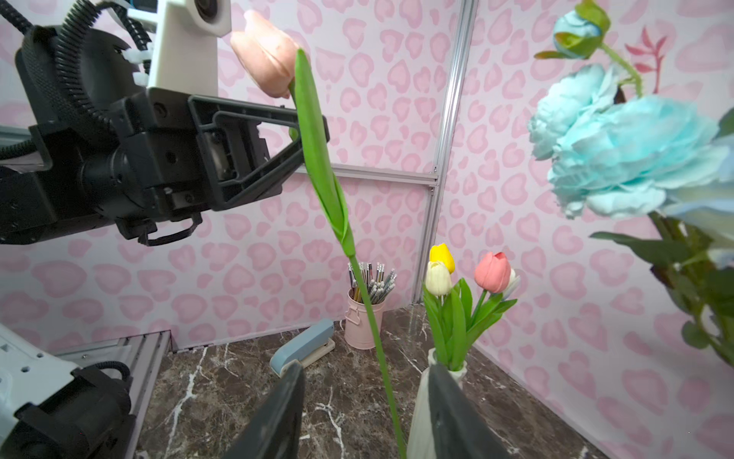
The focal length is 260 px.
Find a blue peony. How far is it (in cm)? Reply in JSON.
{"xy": [582, 94], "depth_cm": 18.6}
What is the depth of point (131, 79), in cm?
19.4
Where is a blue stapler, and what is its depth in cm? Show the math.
Pixel: (312, 345)
Edge pixels: (273, 369), (333, 330)
Size in the image = sqrt((333 - 273)^2 + (369 - 330)^2) = 72 px
Physical size: about 14.4 cm
Depth = focal length * physical size / size in the image = 260 * 14.4 / 72 = 52.0 cm
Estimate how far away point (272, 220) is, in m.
0.65
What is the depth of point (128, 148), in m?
0.14
